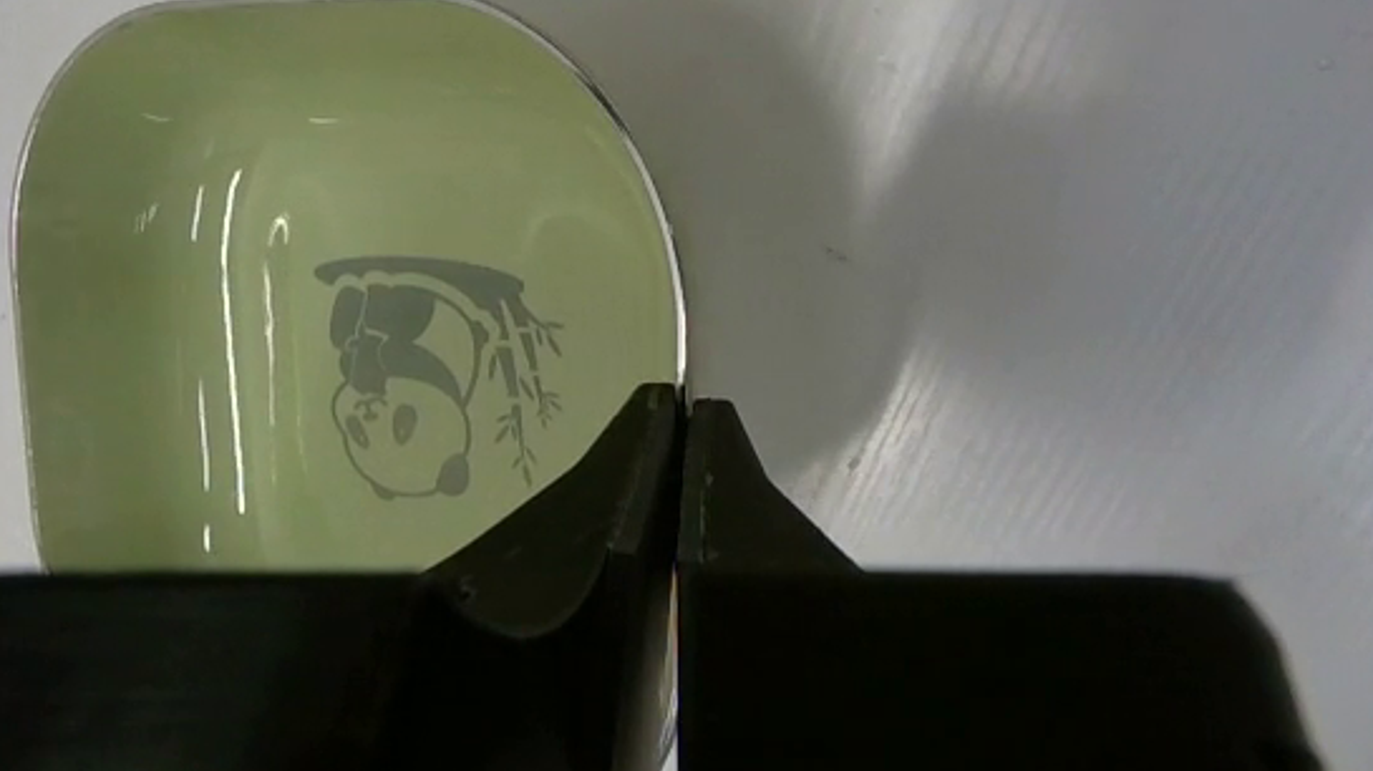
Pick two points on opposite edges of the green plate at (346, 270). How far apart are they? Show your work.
Real size ≈ 12.0 cm
Edge pixels: (19, 298), (673, 268)
Size in the image = √((673 − 19)² + (298 − 268)²) = 655 px
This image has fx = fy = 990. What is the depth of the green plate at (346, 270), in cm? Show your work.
Distance = focal length × real size / size in the image = 990 × 12.0 / 655 = 18.1 cm
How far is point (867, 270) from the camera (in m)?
0.20
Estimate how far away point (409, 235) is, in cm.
19.0
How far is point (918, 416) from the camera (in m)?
0.20
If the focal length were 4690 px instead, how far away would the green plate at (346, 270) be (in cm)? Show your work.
Distance = focal length × real size / size in the image = 4690 × 12.0 / 655 = 85.9 cm
